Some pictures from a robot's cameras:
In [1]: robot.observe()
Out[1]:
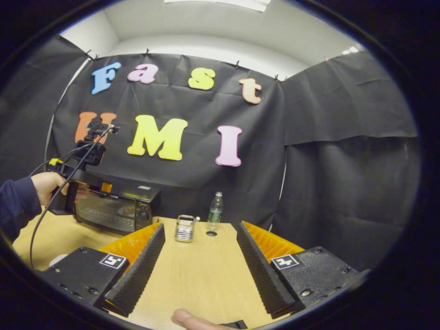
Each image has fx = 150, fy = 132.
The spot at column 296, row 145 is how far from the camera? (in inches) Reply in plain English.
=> Along the camera's viewing axis, the spot at column 296, row 145 is 39 in out.
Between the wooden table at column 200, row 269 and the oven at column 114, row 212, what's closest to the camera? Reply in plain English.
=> When the wooden table at column 200, row 269 and the oven at column 114, row 212 are compared by distance to the camera, the closer is the wooden table.
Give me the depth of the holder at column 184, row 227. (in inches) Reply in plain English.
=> From the lens, the holder at column 184, row 227 is about 21 in away.
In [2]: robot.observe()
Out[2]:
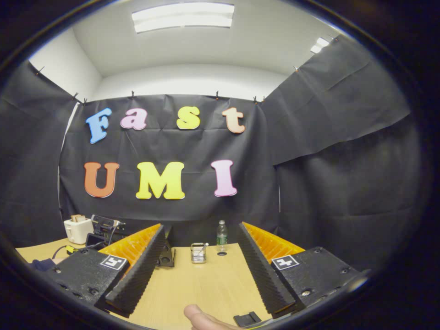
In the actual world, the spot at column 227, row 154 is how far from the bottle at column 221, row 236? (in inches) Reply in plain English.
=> The segment joining the spot at column 227, row 154 and the bottle at column 221, row 236 has a length of 28 in.
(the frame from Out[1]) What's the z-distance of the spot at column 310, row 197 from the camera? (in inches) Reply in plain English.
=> From where the picture was taken, the spot at column 310, row 197 is about 31 in away.
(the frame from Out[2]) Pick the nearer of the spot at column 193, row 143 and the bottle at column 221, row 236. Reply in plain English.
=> Looking at the spot at column 193, row 143 and the bottle at column 221, row 236, what sits nearer the lens is the bottle at column 221, row 236.
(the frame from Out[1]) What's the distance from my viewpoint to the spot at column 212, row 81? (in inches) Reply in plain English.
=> The spot at column 212, row 81 appears at a camera distance of 38 in.
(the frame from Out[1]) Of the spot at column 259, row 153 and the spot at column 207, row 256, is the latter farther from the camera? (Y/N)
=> N.
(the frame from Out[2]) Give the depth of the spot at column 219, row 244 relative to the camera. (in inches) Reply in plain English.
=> The spot at column 219, row 244 sits 29 in from the camera.
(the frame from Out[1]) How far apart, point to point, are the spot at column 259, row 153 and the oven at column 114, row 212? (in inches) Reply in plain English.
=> The segment joining the spot at column 259, row 153 and the oven at column 114, row 212 has a length of 38 in.
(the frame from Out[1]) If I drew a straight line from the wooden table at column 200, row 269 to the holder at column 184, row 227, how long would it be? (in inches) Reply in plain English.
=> A straight line from the wooden table at column 200, row 269 to the holder at column 184, row 227 would be 9 in long.
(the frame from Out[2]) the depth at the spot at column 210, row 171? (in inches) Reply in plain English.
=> The image puts the spot at column 210, row 171 at a depth of 43 in.
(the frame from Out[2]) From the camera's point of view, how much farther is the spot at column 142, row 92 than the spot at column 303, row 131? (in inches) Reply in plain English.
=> Along the viewing axis, the spot at column 142, row 92 lies beyond the spot at column 303, row 131 by 8 in.
